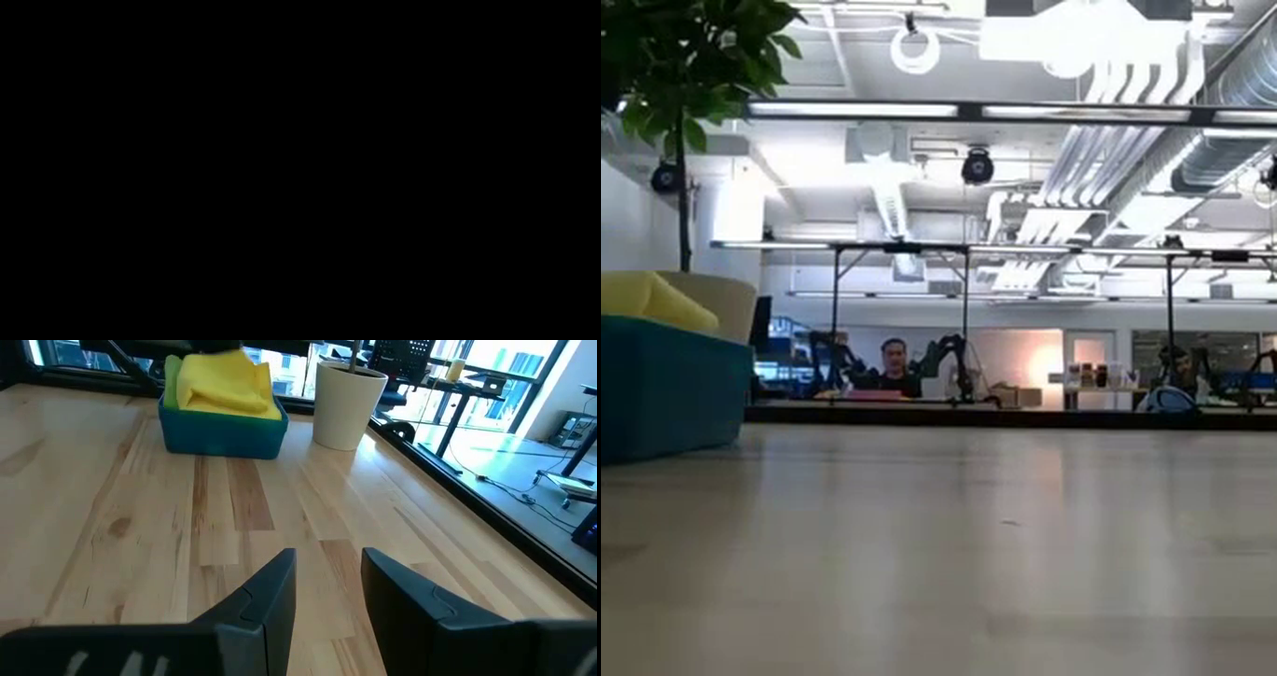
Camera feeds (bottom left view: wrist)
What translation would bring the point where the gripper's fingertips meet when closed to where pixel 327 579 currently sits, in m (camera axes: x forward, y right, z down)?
(0.174, 0.012, 0.048)

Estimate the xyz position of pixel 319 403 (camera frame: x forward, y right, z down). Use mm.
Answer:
(548, 29, -191)

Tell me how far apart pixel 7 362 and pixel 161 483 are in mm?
440

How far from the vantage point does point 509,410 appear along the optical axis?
398.6 centimetres

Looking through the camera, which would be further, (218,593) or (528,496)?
(528,496)

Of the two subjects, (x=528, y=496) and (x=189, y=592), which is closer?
(x=189, y=592)

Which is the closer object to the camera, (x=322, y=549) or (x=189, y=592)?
(x=189, y=592)

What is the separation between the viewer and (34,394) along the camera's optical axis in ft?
1.673

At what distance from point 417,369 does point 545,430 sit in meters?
2.885

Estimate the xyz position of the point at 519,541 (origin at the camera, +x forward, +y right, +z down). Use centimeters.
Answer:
(39.5, 28.3, 4.3)

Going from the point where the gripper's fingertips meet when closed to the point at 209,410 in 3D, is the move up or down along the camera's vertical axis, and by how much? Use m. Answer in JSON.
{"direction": "up", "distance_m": 0.154}

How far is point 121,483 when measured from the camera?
1.136ft

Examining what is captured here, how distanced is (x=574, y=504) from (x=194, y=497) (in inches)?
145.92

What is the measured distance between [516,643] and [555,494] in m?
3.898

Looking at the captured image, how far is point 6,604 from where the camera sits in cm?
20.4

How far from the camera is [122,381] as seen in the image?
602mm

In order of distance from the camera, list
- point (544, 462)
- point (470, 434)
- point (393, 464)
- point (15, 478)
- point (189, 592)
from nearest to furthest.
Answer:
point (189, 592), point (15, 478), point (393, 464), point (544, 462), point (470, 434)

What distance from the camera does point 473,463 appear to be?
3.259 metres

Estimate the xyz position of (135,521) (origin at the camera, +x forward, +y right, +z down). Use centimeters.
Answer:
(29.9, -16.6, 1.2)

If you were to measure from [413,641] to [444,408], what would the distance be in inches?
155.61

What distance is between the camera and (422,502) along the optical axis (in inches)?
17.98

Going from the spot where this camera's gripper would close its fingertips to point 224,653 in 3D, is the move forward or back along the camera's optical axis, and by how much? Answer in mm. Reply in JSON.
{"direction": "back", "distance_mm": 72}

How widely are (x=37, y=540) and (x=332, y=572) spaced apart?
0.851ft

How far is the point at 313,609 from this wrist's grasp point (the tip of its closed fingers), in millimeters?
156

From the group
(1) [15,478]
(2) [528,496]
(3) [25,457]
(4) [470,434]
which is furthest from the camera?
(4) [470,434]

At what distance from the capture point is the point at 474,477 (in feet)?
9.723

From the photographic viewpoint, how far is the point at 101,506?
1.003 feet
